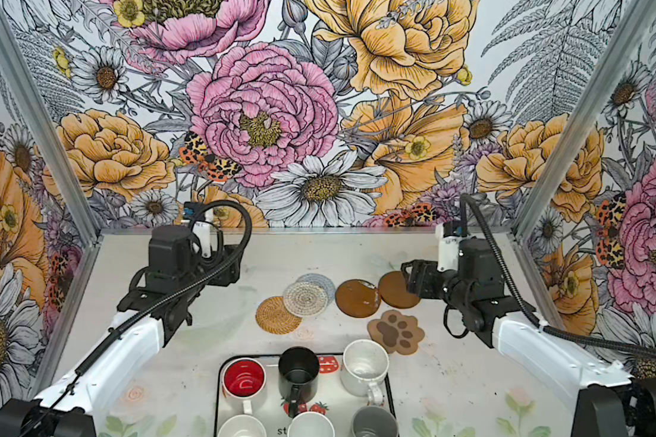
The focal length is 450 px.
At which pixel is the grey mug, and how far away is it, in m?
(375, 430), 0.849 m
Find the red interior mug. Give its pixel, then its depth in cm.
(244, 378), 93.1 cm
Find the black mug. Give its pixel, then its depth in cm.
(298, 367), 92.1 cm
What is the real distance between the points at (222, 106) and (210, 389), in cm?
62.3
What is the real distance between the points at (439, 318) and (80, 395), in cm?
60.6
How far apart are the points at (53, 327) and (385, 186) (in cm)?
89.8
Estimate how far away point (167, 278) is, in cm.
65.9
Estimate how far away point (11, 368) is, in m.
0.919
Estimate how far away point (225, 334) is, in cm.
103.6
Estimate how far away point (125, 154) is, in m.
1.102
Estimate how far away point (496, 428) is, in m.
0.895
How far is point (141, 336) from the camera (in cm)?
57.3
